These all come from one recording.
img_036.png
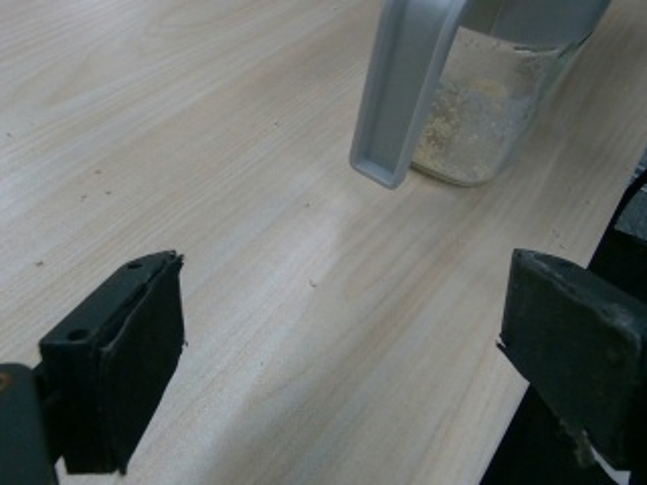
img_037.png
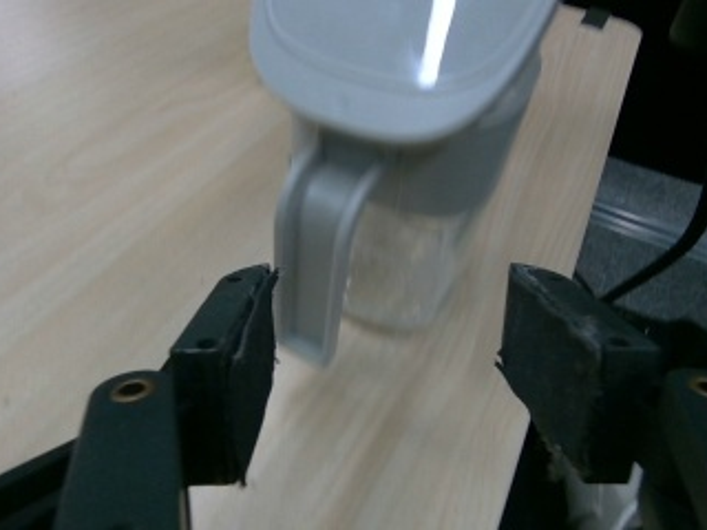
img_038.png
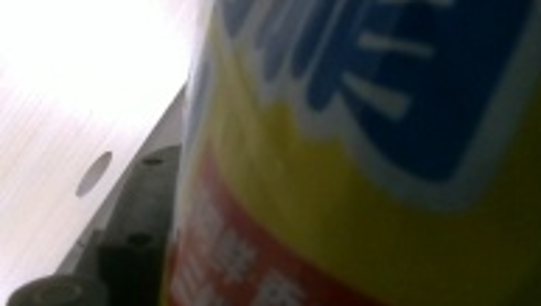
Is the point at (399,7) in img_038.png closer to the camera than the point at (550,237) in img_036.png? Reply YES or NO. YES.
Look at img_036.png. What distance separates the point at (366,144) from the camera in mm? About 160 mm.
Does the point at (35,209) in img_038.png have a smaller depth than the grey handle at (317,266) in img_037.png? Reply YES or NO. NO.
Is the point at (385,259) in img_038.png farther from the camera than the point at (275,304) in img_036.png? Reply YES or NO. NO.
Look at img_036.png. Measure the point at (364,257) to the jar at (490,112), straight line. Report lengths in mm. About 73 mm.
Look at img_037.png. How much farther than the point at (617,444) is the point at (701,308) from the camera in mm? About 1022 mm.
